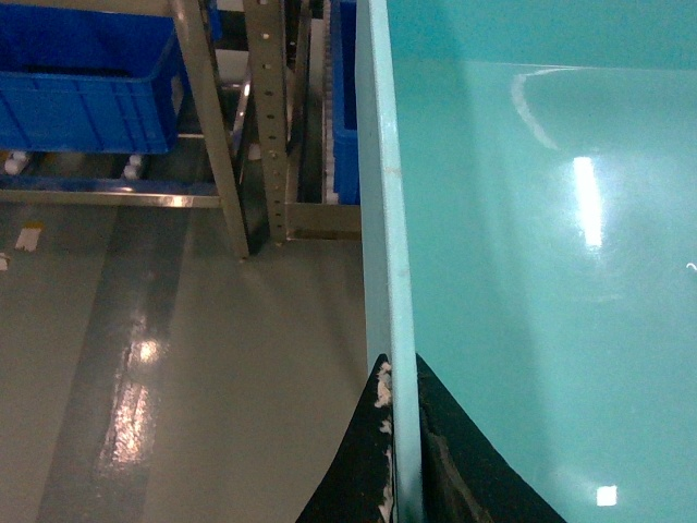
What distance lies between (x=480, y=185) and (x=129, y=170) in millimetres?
1114

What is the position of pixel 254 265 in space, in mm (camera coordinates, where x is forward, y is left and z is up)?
(1093, 257, 15)

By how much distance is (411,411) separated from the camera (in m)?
0.073

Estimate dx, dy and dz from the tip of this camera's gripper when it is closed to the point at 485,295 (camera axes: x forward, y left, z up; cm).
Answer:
(8.4, -4.4, 1.2)

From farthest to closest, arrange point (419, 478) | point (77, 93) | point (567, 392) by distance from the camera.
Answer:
point (77, 93)
point (567, 392)
point (419, 478)

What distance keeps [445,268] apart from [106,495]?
3.037 feet

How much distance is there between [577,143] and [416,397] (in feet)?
0.607

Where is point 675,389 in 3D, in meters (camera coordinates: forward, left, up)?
(0.186, -0.135, -0.051)

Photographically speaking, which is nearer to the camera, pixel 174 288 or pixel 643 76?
pixel 643 76

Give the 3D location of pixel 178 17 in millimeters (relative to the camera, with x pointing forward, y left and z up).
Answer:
(590, 242, 341)

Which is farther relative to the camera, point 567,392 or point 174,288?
point 174,288

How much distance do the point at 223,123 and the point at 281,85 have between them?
0.415 ft

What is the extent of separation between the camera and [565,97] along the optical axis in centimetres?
21.5

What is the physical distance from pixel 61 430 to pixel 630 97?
1054 millimetres

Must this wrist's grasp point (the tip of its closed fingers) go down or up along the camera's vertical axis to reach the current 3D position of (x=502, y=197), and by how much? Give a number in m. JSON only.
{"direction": "up", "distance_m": 0.056}

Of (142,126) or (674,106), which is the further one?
(142,126)

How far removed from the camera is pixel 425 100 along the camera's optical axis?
20.7 cm

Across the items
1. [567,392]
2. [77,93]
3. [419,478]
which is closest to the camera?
[419,478]

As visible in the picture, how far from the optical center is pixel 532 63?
0.217 metres

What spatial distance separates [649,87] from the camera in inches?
8.77

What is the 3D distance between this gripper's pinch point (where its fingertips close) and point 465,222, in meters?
0.110

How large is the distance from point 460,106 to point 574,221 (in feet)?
0.247

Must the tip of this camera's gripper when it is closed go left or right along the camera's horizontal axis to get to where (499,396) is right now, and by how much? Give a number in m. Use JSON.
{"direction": "right", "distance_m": 0.047}

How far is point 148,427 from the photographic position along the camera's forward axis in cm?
88.5

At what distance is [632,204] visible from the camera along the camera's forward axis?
20.5 cm

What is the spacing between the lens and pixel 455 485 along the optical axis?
63 millimetres

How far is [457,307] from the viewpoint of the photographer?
0.597ft
